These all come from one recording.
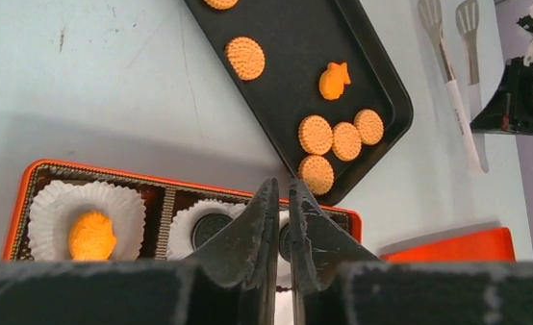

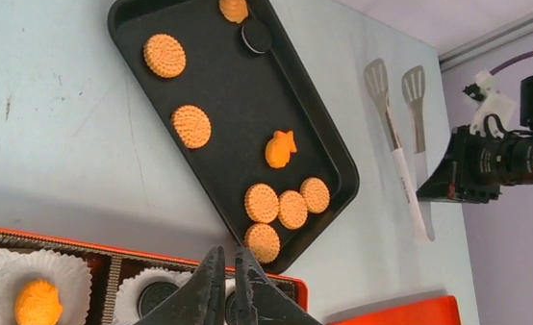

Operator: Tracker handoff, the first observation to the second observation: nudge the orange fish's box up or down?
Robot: down
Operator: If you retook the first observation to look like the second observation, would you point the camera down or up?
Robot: up
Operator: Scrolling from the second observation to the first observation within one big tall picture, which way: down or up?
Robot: down
